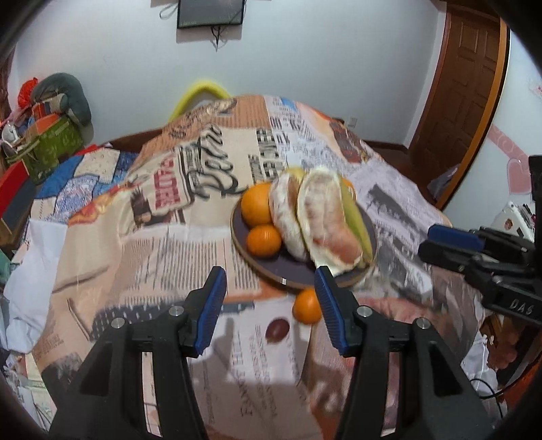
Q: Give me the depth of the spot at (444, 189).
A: ~127.4 cm.
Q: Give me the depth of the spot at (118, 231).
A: ~23.9 cm.
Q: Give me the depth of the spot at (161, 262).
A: ~20.4 cm.
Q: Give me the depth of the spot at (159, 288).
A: ~18.0 cm.
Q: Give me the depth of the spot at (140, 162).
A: ~46.0 cm.
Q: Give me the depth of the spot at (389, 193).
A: ~37.0 cm.
